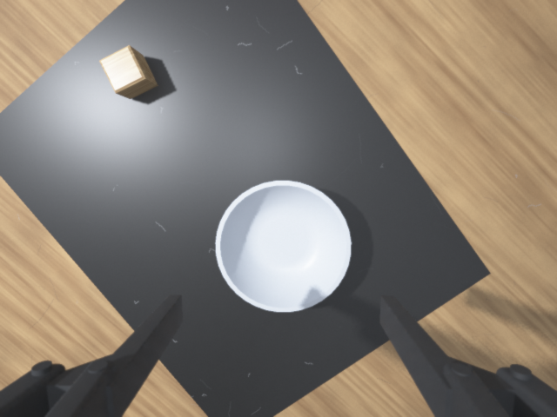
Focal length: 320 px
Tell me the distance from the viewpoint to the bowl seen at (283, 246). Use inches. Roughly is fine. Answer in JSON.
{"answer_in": 9}
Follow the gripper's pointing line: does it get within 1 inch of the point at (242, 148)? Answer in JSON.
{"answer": false}
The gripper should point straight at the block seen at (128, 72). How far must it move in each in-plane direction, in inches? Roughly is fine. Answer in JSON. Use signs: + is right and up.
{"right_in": -4, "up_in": 5}
